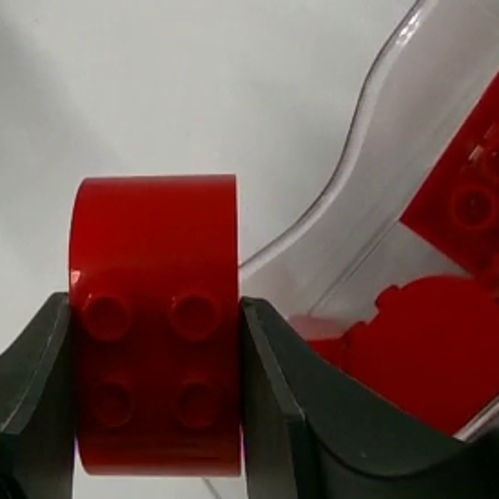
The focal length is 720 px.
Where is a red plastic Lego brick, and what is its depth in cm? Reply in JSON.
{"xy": [155, 240], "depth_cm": 13.2}
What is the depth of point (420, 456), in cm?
6.7
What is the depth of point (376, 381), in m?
0.212
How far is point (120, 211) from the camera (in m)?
0.135
